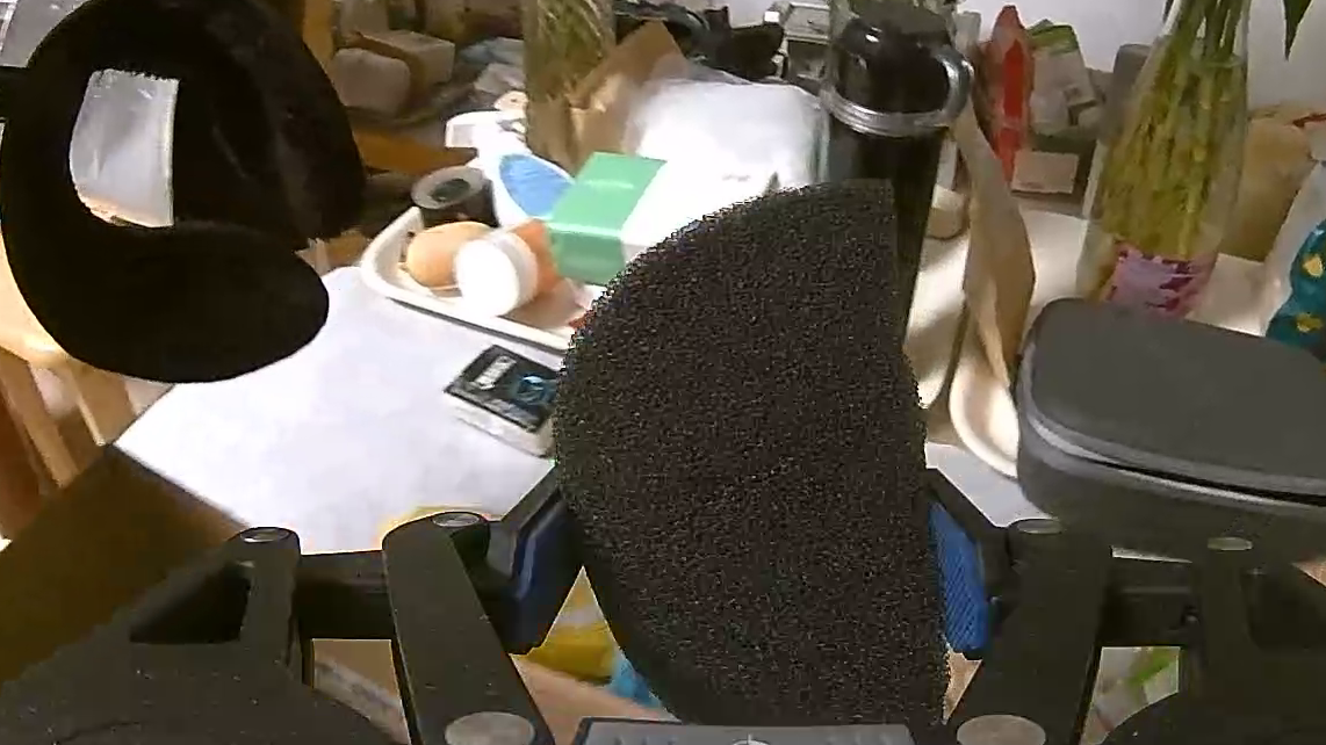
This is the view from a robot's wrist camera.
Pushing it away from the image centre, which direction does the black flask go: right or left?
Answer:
right
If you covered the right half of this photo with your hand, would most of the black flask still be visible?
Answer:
no
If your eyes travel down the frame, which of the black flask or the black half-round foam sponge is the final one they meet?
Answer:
the black half-round foam sponge
